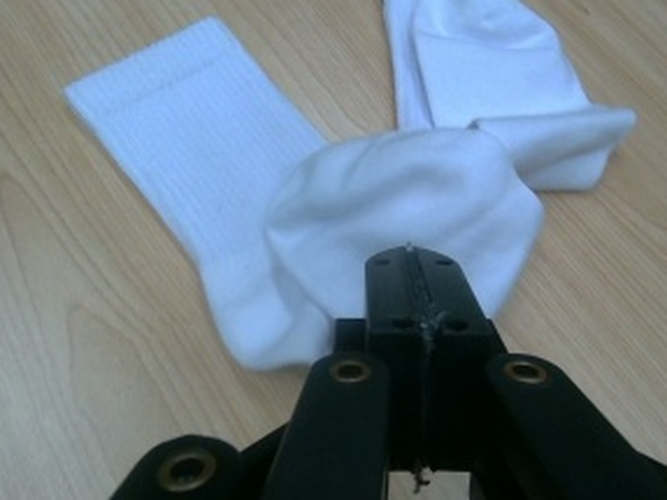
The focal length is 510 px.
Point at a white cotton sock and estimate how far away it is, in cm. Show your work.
Pixel: (198, 126)
Endpoints: (174, 233), (321, 139)
Span in pixels = sqrt((321 - 174)**2 + (233 - 139)**2) = 174 px
Real span ~ 7.0 cm
Depth = focal length * real span / span in pixels = 510 * 7.0 / 174 = 20.5 cm
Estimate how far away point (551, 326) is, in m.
0.193
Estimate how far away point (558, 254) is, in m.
0.206
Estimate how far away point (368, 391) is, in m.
0.068
